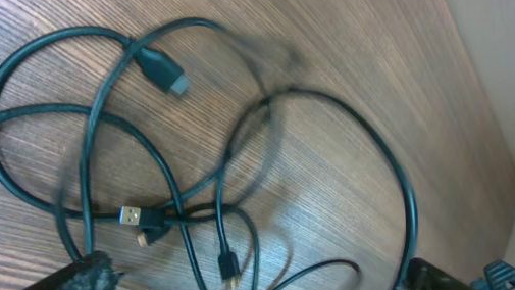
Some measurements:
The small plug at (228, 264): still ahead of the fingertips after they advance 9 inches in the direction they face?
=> No
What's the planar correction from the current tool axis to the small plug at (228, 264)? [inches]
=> 1.2 inches to the left, 6.1 inches down
